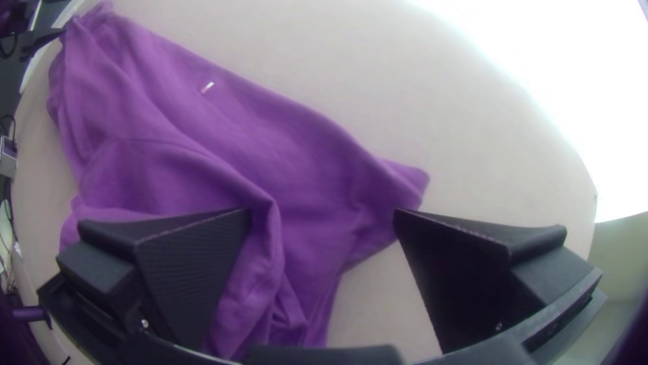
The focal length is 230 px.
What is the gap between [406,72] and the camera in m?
0.179

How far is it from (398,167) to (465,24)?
21.0 cm

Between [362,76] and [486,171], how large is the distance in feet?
0.428

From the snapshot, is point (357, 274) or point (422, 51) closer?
point (357, 274)

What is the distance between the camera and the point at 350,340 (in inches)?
4.78

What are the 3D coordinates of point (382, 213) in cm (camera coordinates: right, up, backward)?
(3.3, -3.3, -12.6)

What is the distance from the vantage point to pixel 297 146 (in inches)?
5.21

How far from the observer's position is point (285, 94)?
0.167 m

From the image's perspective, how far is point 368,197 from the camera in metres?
0.127

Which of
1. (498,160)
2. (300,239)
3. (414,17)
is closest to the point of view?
(300,239)

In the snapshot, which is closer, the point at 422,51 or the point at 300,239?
the point at 300,239

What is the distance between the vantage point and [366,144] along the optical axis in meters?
0.160

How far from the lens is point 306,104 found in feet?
0.542

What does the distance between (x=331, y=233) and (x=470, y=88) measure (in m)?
0.179

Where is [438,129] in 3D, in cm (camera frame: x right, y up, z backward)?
(8.9, 2.0, -16.6)

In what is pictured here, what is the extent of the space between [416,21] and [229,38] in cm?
18.8

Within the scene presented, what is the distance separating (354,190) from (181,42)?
21.6cm

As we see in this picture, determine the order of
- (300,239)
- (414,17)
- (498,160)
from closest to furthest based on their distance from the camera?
(300,239) < (498,160) < (414,17)

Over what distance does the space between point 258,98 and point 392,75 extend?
0.108 m

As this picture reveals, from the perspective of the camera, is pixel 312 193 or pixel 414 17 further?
pixel 414 17

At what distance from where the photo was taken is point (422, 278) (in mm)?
78

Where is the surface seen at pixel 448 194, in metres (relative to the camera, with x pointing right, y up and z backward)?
(0.092, -0.029, -0.153)

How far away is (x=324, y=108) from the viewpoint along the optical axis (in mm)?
165
